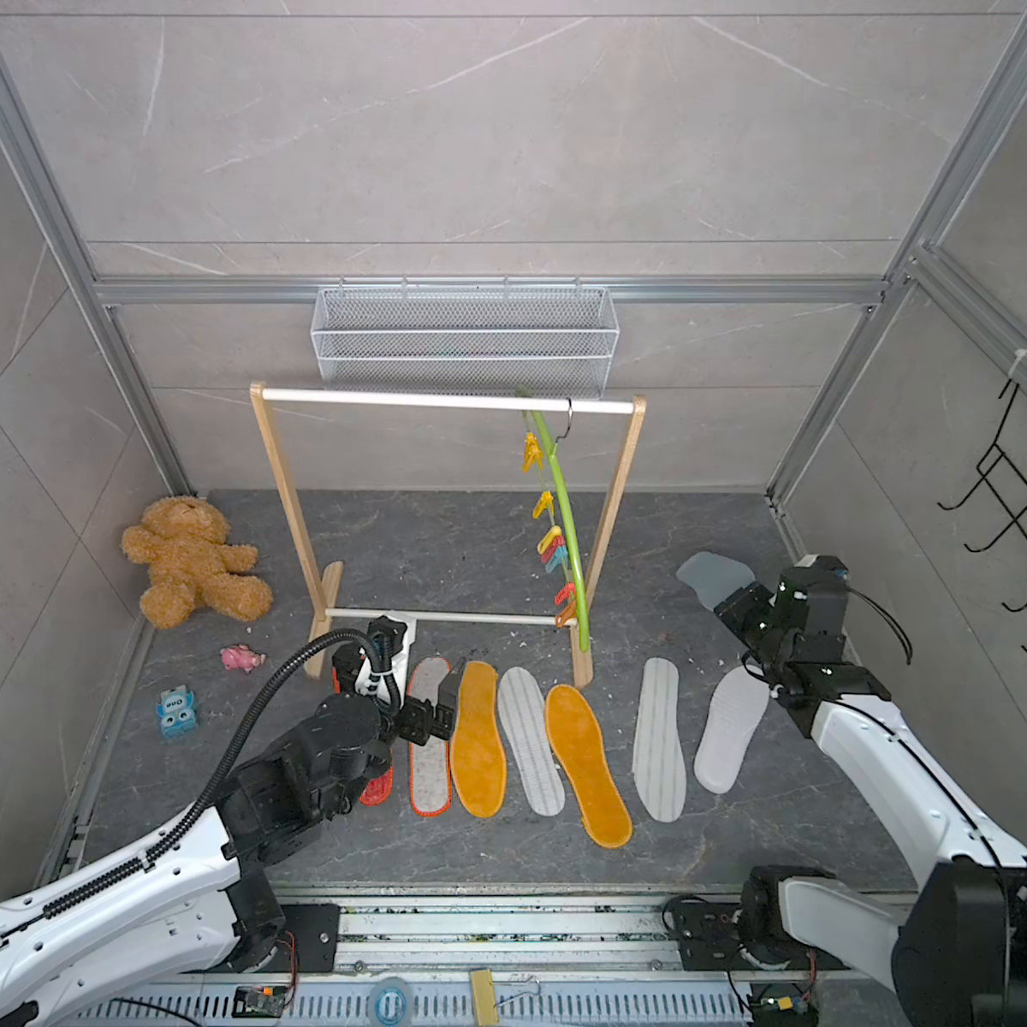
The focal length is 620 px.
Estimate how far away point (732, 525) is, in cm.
119.9
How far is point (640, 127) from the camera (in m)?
0.78
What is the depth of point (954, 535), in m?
0.86
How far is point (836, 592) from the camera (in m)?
0.63
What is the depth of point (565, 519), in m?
0.73
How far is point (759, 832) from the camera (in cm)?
83.4
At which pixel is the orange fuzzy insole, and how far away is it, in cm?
(576, 733), 91.4 cm
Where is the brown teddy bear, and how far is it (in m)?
(186, 548), 1.041 m
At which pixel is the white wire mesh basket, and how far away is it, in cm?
(576, 329), 93.9 cm
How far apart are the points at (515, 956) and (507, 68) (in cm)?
104.6
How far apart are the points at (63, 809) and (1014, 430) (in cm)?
135.8
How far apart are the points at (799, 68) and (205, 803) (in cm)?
101.7
